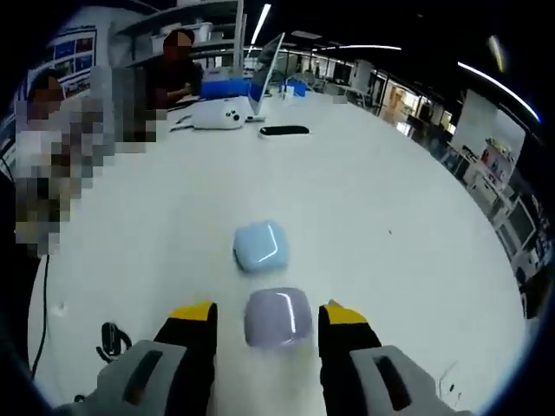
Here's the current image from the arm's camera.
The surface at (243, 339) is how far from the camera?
Roughly 11.5 cm
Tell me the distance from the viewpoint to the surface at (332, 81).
Roughly 408.6 cm
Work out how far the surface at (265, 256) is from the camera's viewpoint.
Roughly 14.4 cm
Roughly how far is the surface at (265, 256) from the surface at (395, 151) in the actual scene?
Roughly 50.7 cm
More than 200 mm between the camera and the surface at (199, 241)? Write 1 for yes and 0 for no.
0
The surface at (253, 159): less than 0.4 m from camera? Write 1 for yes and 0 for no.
1
